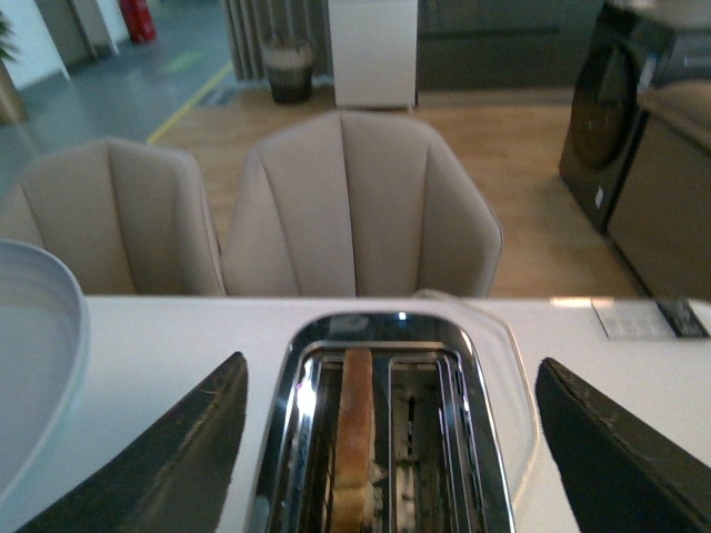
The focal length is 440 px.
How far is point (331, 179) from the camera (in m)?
0.819
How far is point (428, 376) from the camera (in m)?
0.346
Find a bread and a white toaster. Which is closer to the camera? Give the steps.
Bread: at (356, 438), depth ≈ 25.5 cm
White toaster: at (458, 343), depth ≈ 34.6 cm
Comparison: 25.5 < 34.6
Closer: bread
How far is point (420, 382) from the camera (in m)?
0.352
